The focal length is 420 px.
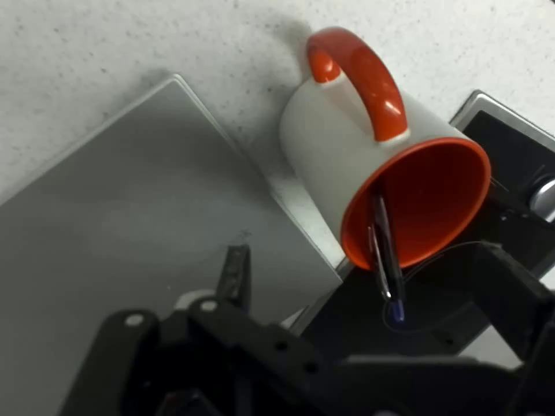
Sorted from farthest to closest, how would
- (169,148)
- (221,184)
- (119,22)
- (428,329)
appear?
(428,329), (221,184), (169,148), (119,22)

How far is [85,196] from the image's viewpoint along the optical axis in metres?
0.239

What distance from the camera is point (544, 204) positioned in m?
0.402

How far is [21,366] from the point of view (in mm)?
304

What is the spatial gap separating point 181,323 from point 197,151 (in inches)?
5.76

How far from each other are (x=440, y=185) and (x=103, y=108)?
7.65 inches

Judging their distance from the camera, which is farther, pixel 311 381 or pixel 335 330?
pixel 335 330

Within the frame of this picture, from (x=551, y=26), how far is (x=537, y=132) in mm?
88

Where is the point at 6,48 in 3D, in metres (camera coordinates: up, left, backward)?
(0.074, 0.125, -0.197)

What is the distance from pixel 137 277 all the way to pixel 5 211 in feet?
0.299

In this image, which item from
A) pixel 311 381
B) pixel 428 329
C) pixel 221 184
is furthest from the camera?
pixel 428 329

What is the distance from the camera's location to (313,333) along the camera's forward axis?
1.410ft

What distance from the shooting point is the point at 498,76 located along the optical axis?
0.304 meters

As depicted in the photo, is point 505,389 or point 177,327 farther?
point 177,327

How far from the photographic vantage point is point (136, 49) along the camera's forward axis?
8.50 inches

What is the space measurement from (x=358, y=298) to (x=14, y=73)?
1.092 ft

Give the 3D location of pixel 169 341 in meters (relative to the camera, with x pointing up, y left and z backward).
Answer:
(-0.035, 0.028, -0.110)

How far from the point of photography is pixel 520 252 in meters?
0.461

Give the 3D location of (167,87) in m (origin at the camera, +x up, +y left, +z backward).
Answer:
(0.062, 0.056, -0.218)

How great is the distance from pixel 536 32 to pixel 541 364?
284 mm

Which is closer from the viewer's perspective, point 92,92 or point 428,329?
point 92,92

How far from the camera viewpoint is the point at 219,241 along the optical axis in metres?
0.294

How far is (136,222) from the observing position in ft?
0.856
